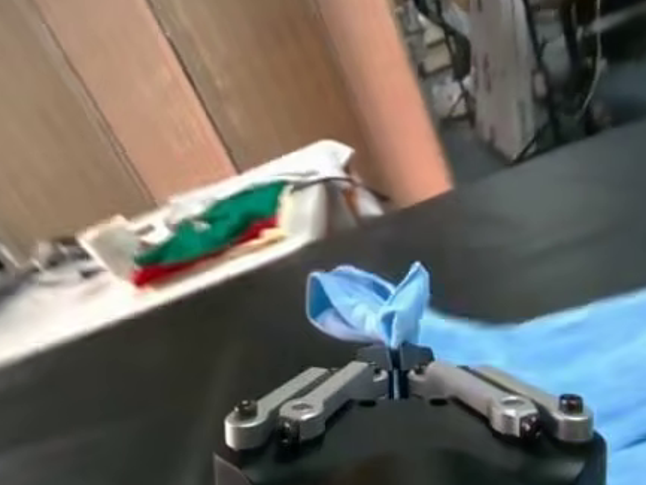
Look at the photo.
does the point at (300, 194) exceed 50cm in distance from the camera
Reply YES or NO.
YES
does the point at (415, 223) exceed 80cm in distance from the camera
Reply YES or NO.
NO
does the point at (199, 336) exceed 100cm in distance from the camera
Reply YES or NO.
NO
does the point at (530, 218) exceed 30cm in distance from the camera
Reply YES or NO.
YES
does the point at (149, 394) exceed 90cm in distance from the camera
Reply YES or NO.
NO
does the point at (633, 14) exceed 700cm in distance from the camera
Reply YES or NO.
NO
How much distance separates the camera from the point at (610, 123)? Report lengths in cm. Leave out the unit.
253.3
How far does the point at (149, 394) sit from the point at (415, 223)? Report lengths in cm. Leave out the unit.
32.6
